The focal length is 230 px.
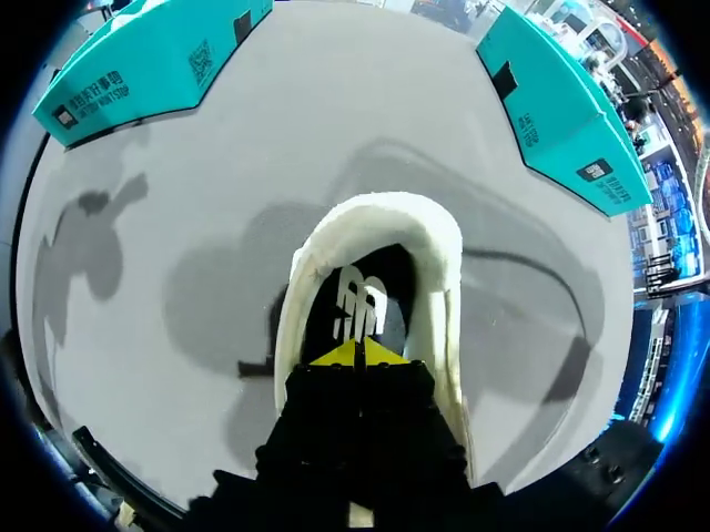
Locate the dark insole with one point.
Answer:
(357, 303)

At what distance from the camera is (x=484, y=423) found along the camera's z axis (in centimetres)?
17.5

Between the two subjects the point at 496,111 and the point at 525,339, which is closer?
the point at 525,339

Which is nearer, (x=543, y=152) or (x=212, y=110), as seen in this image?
(x=212, y=110)

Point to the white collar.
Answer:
(377, 216)

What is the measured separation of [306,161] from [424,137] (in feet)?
0.390

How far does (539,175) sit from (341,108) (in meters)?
0.273

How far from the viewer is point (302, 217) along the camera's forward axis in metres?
0.175

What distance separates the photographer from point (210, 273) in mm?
155

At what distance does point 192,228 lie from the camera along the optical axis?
156 mm

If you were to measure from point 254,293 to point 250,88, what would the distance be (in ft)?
0.699

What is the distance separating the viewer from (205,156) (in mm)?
166

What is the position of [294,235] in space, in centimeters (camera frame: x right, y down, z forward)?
(-4.9, -1.5, 17.2)

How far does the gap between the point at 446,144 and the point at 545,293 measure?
0.205m

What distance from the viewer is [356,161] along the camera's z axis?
0.626ft

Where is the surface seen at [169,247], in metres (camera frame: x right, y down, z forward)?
(-0.160, -0.006, 0.150)

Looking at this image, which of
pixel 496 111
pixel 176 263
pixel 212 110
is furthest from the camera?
pixel 496 111

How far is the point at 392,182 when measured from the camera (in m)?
0.194

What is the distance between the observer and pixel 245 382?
147 mm
